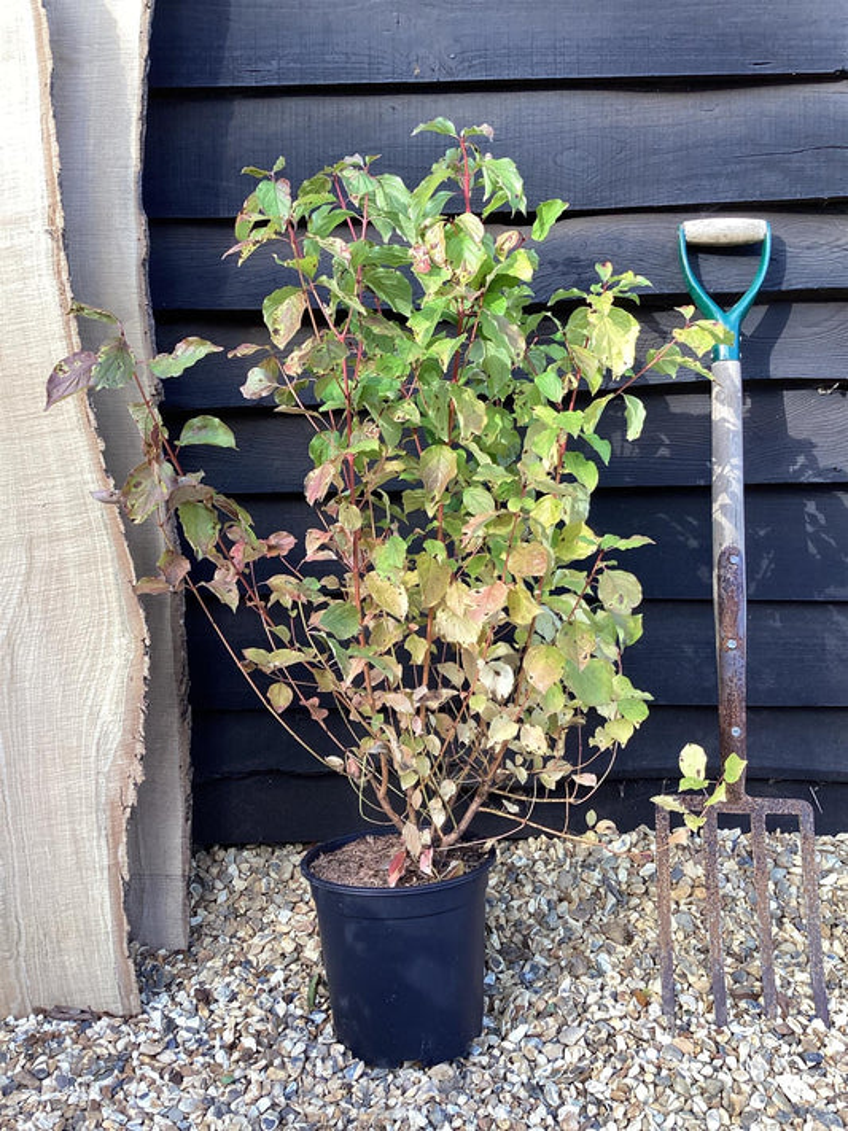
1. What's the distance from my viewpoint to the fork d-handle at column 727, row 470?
Approximately 190.5 cm.
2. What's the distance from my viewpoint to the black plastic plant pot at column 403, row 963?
Approximately 172.8 cm.
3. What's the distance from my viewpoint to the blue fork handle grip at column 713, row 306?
Approximately 193.4 cm.
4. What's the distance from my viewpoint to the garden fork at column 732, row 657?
Approximately 190.3 cm.
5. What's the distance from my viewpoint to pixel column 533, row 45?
Approximately 203.7 cm.
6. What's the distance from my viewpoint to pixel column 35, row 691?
Approximately 186.1 cm.
